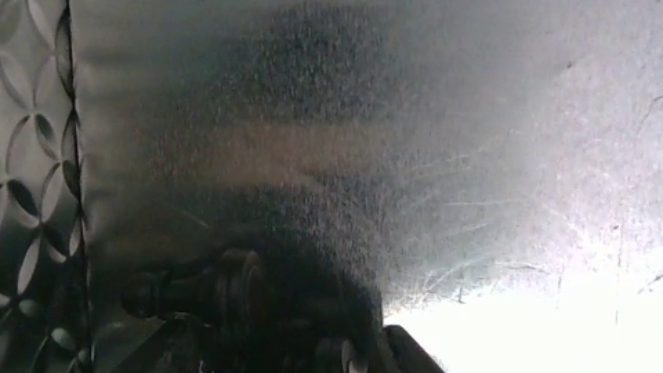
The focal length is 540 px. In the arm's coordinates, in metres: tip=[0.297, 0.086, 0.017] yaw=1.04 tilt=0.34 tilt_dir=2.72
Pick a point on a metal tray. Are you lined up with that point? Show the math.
Metal tray: pixel (430, 60)
Spot straight below the gripper: (289, 346)
Gap right in the image ~ 0.024 m
Gap up in the image ~ 0.050 m
Image right, in the arm's axes = (cos(yaw), sin(yaw)) = (cos(1.04), sin(1.04)) = (0.506, 0.862)
Image up, in the arm's axes = (-sin(yaw), cos(yaw)) = (-0.862, 0.506)
Move = gap right * image right + gap up * image up = 0.024 * (0.506, 0.862) + 0.050 * (-0.862, 0.506) = (-0.031, 0.046) m
Target = tip + move = (0.297, 0.086) + (-0.031, 0.046) = (0.266, 0.132) m
Length of the move = sqrt((-0.031)**2 + 0.046**2) = 0.055 m
Lined up (within 0.02 m)? 0.055 >= 0.02, so no
